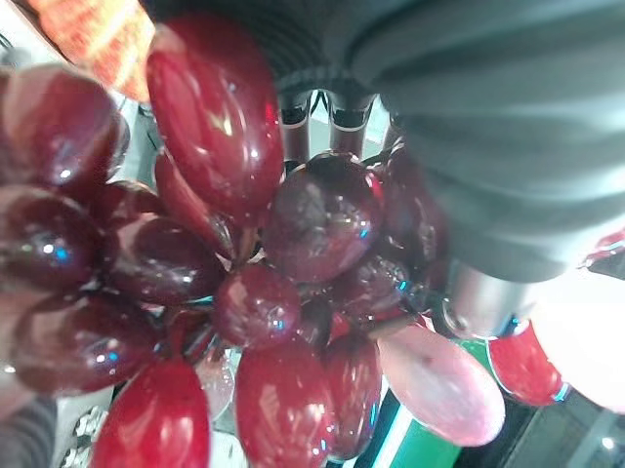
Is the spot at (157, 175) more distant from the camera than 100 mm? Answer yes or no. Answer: no
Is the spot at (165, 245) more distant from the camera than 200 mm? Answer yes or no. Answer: no
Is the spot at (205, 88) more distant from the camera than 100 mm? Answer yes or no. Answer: no
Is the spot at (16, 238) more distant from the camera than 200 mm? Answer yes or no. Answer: no
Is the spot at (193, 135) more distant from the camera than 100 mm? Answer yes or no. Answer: no
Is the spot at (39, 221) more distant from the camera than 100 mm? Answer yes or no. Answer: no
